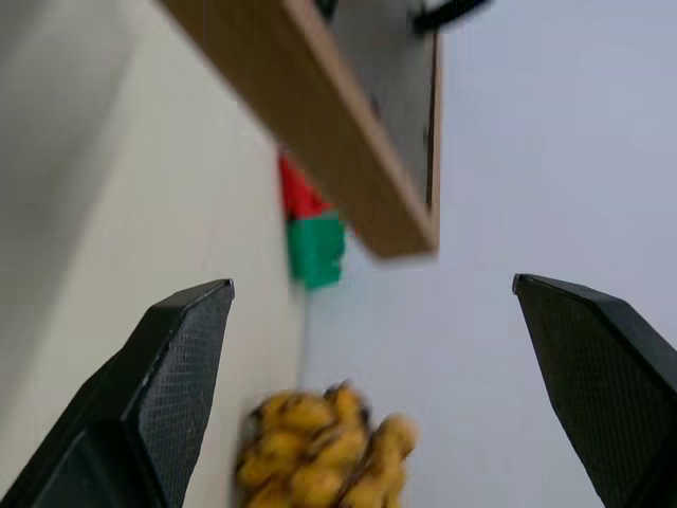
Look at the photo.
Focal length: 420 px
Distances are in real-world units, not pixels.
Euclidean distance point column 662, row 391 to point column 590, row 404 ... 0.7 inches
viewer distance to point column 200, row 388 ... 3.2 inches
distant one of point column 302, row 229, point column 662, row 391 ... point column 302, row 229
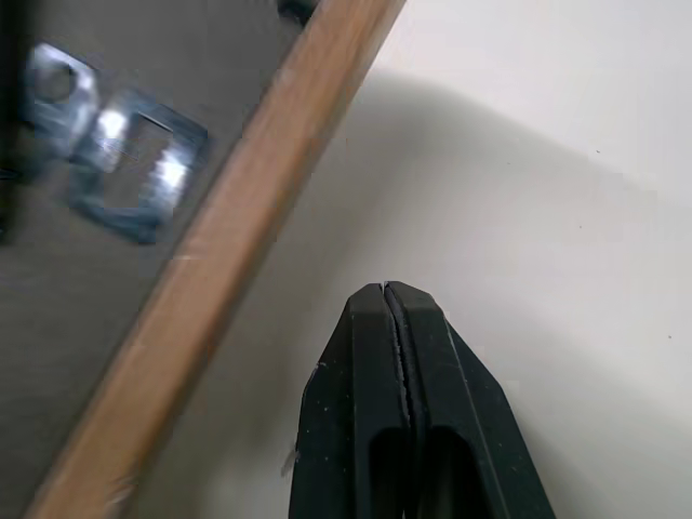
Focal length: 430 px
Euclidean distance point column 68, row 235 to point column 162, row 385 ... 1.6 inches
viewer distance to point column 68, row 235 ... 3.2 inches
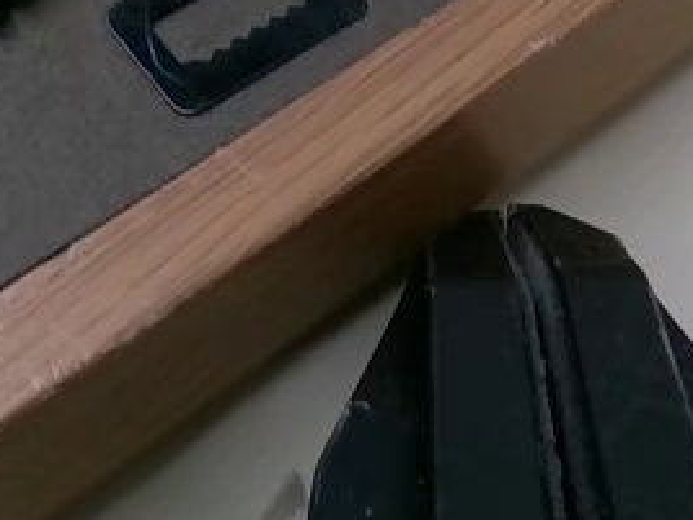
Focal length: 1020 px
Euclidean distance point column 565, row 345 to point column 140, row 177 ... 1.5 inches
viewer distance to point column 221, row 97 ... 3.5 inches
